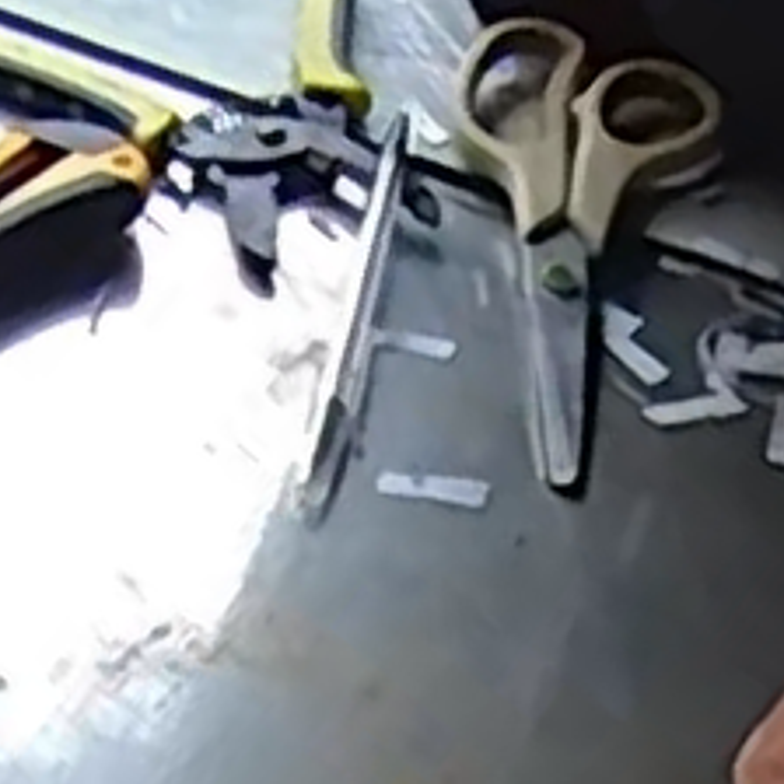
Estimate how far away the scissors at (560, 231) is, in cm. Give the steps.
Edges: (707, 81), (544, 487)
Real size across the line of sight ≈ 11.6 cm
Size in the image = sqrt((707 - 544)^2 + (487 - 81)^2) = 437 px
Focal length ≈ 2070 px
Depth = focal length * real size / size in the image = 2070 * 11.6 / 437 = 54.9 cm
